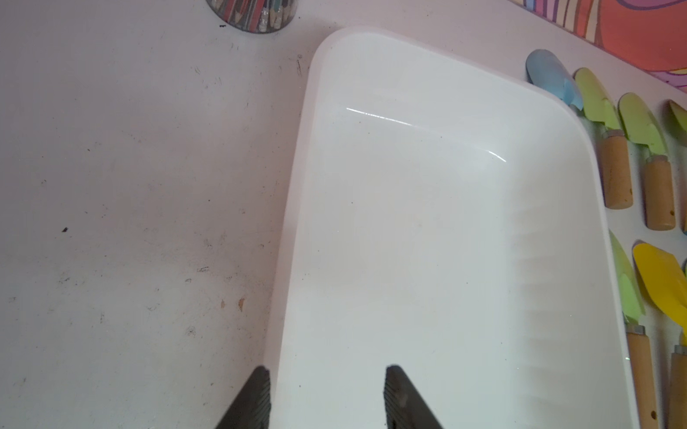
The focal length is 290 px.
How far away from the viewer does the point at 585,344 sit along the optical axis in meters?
0.225

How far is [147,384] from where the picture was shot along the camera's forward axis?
169mm

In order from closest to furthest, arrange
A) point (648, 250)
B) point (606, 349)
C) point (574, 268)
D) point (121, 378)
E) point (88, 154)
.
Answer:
point (121, 378)
point (88, 154)
point (606, 349)
point (574, 268)
point (648, 250)

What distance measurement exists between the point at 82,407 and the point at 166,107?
0.189 meters

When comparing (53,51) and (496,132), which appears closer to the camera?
(53,51)

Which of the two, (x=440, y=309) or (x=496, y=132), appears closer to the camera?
(x=440, y=309)

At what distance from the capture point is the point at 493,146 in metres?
0.296

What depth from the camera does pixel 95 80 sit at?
200mm

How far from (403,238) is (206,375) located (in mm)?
172

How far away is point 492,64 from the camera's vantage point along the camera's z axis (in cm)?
35.0

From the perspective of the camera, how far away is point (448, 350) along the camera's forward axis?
0.783 feet

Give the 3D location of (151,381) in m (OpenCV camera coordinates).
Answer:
(-0.118, 0.096, 0.170)

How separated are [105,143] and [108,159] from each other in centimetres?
1.1

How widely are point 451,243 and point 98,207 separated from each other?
26.9 cm

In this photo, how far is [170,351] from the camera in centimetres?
17.7

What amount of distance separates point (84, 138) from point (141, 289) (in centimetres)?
10.5

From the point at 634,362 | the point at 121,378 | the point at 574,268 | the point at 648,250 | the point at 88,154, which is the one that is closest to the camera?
the point at 121,378

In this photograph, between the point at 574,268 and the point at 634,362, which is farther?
the point at 634,362

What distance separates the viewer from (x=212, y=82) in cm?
22.9

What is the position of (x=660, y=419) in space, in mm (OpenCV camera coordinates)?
(311, 190, 302)

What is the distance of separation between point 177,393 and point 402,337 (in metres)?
0.159

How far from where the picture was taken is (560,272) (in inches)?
9.77

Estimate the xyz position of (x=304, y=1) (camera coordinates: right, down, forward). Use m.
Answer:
(-0.038, -0.190, 0.280)
